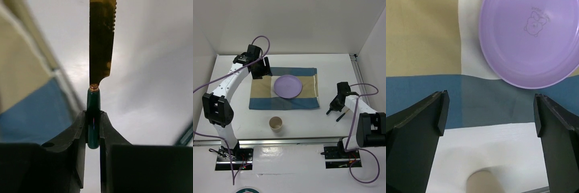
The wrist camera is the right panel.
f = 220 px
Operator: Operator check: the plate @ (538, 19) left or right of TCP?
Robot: I'd say right.
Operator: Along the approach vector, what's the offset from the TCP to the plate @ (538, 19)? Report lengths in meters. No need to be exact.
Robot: Around 0.20 m to go.
